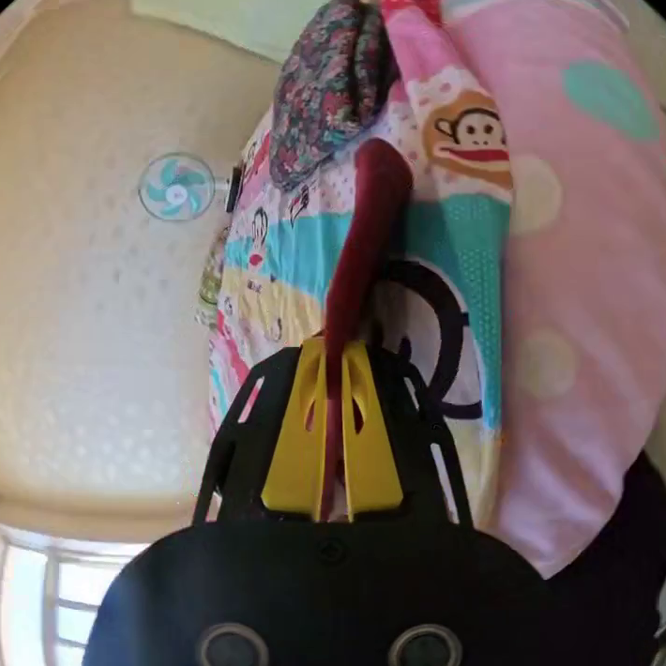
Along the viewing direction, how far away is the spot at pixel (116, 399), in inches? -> 51.7 in
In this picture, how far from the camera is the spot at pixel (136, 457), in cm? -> 144.7 cm
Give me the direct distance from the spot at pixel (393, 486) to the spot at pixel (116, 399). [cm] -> 192.4 cm
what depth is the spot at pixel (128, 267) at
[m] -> 1.186 m
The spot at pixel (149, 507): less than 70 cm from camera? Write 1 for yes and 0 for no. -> 0
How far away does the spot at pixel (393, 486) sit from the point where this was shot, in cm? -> 6.0 cm
